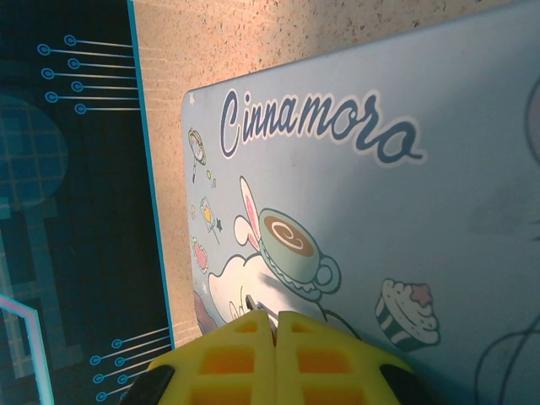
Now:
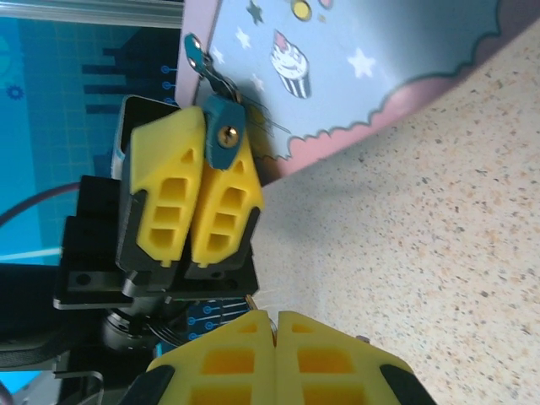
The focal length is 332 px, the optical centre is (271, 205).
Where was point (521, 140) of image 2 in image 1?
out of view
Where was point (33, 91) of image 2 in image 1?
out of view
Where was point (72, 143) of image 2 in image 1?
out of view
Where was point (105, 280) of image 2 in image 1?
out of view
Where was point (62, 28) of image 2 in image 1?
out of view
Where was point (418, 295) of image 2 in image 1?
out of view
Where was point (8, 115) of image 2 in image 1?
out of view
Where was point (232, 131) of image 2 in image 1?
out of view
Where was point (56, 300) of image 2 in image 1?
out of view
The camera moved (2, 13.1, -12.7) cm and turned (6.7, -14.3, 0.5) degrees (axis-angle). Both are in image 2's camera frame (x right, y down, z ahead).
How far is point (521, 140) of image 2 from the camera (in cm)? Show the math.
Same point in image 1: out of view, so can't triangulate
Depth by eye: about 15.3 cm
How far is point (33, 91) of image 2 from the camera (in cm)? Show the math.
Same point in image 1: out of view, so can't triangulate
Depth by eye: about 66.6 cm
